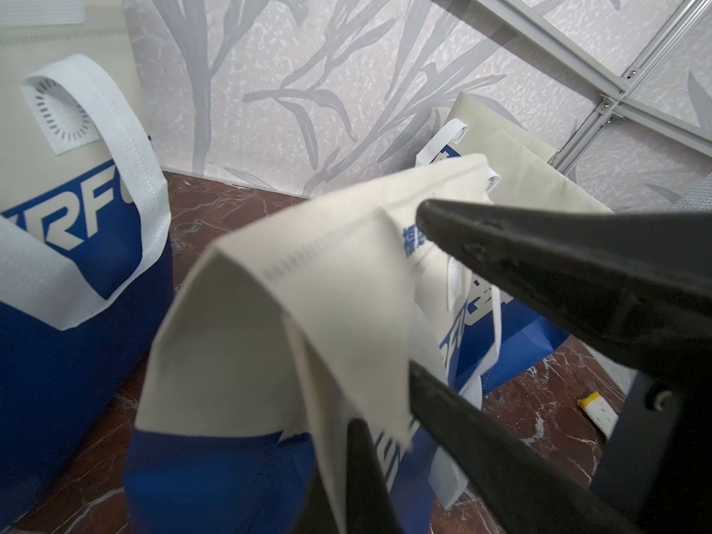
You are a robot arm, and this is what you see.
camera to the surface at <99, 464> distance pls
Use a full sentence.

The distance from the camera to the surface at <99, 464> is 218 millimeters.

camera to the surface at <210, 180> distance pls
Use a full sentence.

The distance from the camera to the surface at <210, 180> is 500 millimeters.

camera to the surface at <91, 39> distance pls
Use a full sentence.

The distance from the camera to the surface at <91, 39> is 142 millimeters.

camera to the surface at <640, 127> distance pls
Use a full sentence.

The distance from the camera to the surface at <640, 127> is 663 millimeters.

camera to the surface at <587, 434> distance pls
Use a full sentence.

The distance from the camera to the surface at <587, 434> is 462 millimeters.

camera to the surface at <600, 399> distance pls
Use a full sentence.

The distance from the camera to the surface at <600, 399> is 520 millimeters.

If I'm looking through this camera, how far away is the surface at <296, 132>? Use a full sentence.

Looking through the camera, the surface at <296, 132> is about 545 millimeters away.

